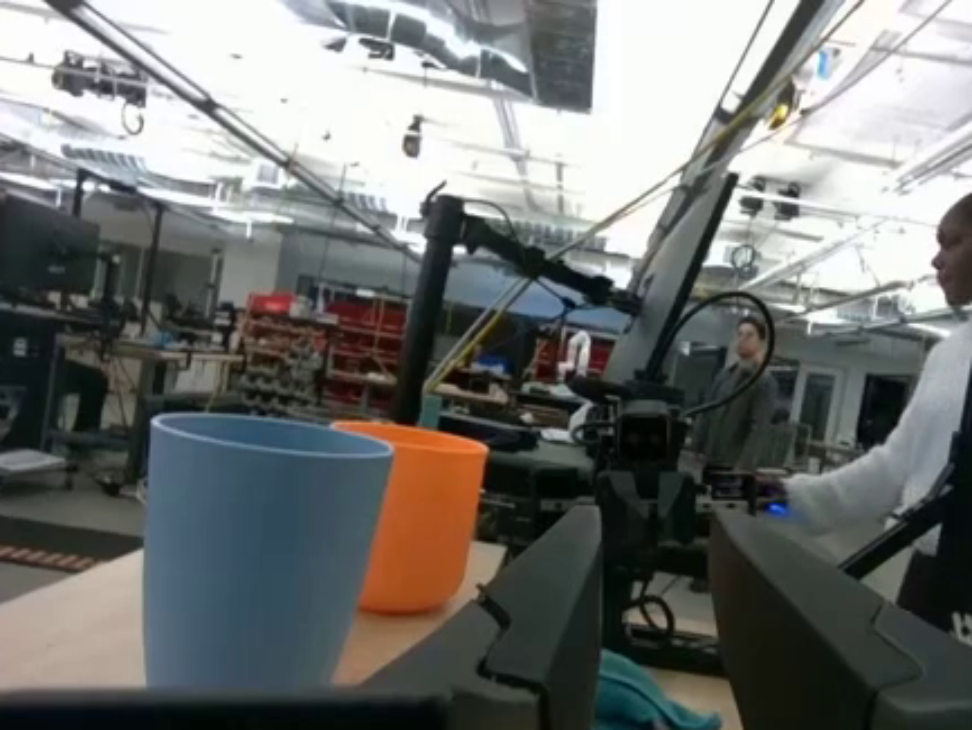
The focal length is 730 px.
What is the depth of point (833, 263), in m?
5.12
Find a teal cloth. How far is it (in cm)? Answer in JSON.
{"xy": [638, 715], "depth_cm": 58.4}
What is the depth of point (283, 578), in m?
0.23
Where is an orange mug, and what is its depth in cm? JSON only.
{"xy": [438, 463], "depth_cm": 37.5}
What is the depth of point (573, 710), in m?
0.07
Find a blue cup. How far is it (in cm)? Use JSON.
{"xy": [268, 486], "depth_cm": 21.9}
